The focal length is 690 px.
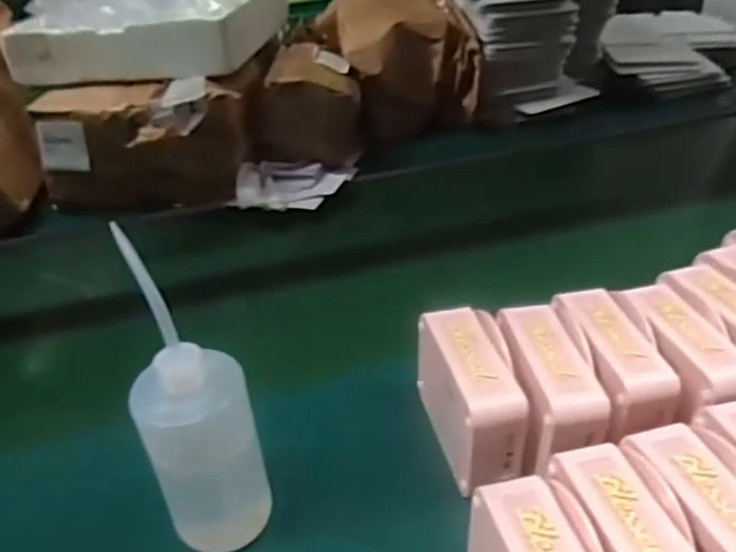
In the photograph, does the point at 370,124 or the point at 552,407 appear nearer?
the point at 552,407

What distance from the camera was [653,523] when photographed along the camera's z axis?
39.5 centimetres

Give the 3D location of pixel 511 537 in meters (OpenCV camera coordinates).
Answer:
(0.081, 0.149, 0.391)

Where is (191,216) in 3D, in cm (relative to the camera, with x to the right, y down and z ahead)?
(-21.5, -7.2, 82.6)

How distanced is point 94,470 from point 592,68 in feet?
3.10

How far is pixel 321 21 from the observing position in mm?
1138

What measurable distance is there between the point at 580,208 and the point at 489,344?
0.59 m

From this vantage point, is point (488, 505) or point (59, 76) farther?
point (59, 76)

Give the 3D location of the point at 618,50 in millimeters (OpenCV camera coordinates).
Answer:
(408, -368, 1141)

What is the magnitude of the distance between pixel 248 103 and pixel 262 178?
10.1cm

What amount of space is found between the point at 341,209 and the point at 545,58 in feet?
1.32

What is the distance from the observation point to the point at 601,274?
105.4 cm

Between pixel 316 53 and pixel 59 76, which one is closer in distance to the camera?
pixel 59 76

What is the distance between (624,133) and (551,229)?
0.567 feet

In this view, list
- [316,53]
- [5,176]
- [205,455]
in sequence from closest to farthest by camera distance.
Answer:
1. [205,455]
2. [5,176]
3. [316,53]

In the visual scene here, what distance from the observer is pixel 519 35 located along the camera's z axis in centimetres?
102.1

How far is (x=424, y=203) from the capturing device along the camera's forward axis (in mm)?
1006

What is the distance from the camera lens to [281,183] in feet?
3.01

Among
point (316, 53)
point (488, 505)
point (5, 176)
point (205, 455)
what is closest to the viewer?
point (488, 505)

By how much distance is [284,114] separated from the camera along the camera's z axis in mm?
943

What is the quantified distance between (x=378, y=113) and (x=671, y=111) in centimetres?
45.1

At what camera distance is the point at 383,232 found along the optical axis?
0.99 metres

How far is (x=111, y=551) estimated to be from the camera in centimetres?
67.9
